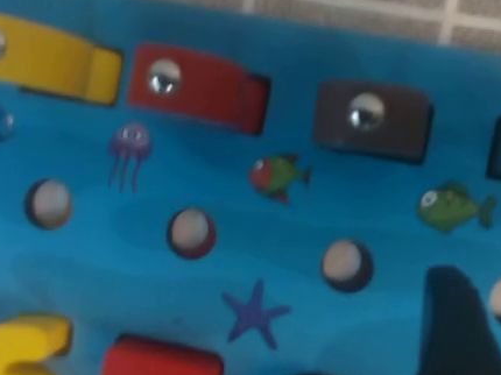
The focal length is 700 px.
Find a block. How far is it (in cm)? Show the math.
Location: (361, 117)
Edges: (315, 109), (429, 127)
Apparent span = √((429 - 315)² + (127 - 109)²) = 115 px
Real span ≈ 2.3 cm
Distance from the camera = focal length × real span / apparent span = 700 × 2.3 / 115 = 14.0 cm
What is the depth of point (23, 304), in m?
0.184
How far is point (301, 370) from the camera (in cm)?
17.4
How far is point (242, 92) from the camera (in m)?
0.154
